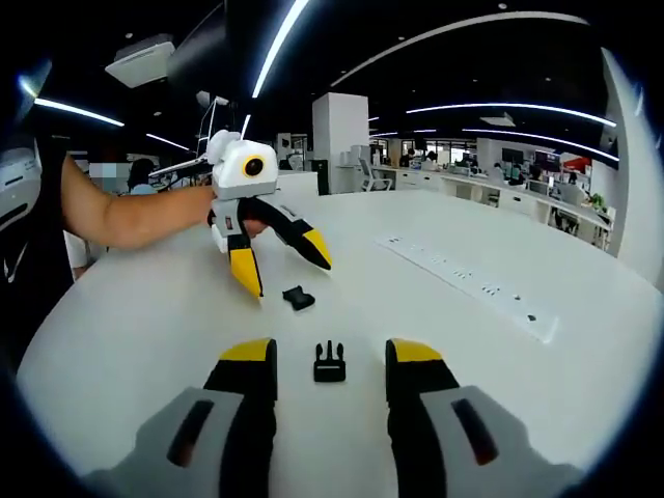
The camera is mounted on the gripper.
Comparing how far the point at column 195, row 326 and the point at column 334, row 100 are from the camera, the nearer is the point at column 195, row 326.
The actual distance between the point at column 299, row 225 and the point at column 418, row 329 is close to 0.16 m.
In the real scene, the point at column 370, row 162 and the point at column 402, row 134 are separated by 2.21 m, point to point.
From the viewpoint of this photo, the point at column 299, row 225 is 0.24 m away.
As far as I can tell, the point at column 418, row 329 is 0.16 m from the camera.
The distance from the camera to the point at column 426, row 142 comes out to 4.79 m.
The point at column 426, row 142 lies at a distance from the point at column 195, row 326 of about 5.98 m.
